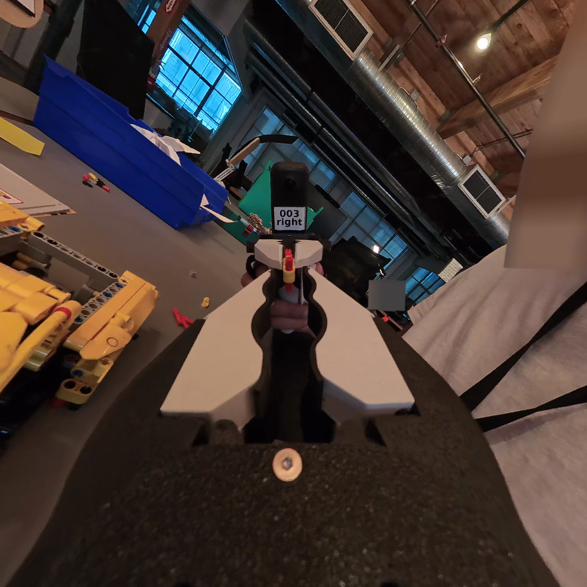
Work out which of the surface at (481, 133) and the surface at (288, 32) is closer to the camera.
(A) the surface at (288, 32)
(B) the surface at (481, 133)
(B) the surface at (481, 133)

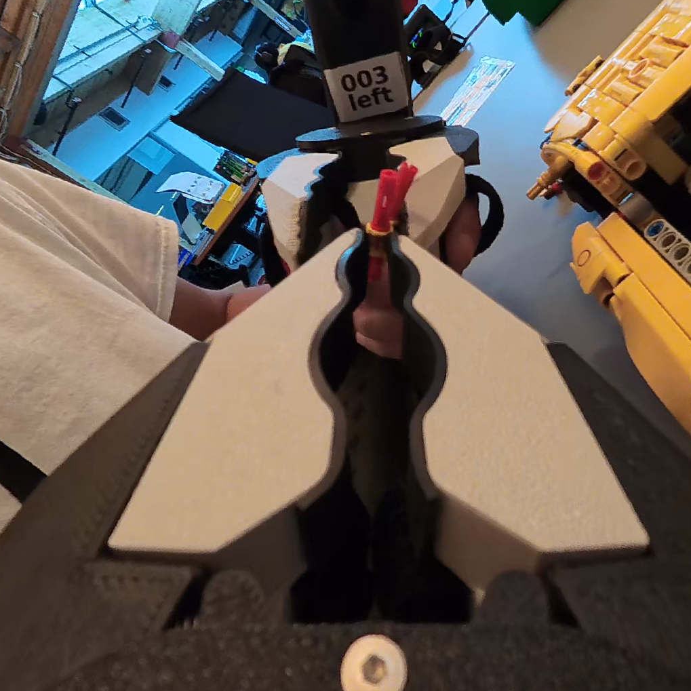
Work out which of the surface at (684, 580) and the surface at (138, 258) is closer to the camera.
(A) the surface at (138, 258)
(B) the surface at (684, 580)
(B) the surface at (684, 580)

